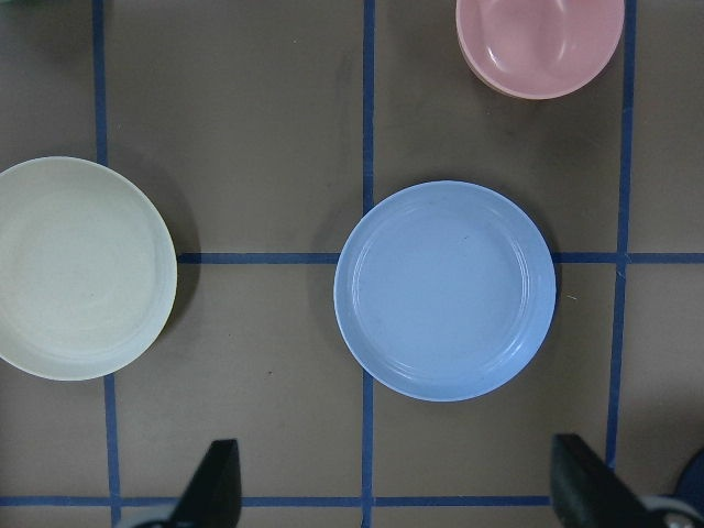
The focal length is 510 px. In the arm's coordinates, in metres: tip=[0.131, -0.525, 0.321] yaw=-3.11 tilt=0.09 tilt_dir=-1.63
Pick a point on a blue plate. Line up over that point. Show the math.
Blue plate: at (444, 289)
Spot straight below the gripper: (366, 317)
Offset right in the picture: about 0.075 m
Offset up in the picture: about 0.024 m
Picture right, in the arm's axes = (cos(yaw), sin(yaw)) = (cos(-3.11), sin(-3.11)) = (-1.000, -0.032)
Picture up, in the arm's axes = (-sin(yaw), cos(yaw)) = (0.032, -1.000)
Move = offset right * picture right + offset up * picture up = 0.075 * (-1.000, -0.032) + 0.024 * (0.032, -1.000) = (-0.074, -0.026) m
Goal = tip + move = (0.131, -0.525) + (-0.074, -0.026) = (0.057, -0.551) m
Distance to move = sqrt((-0.074)^2 + (-0.026)^2) = 0.078 m
Lined up already (within 0.02 m)? 0.078 >= 0.02, so no
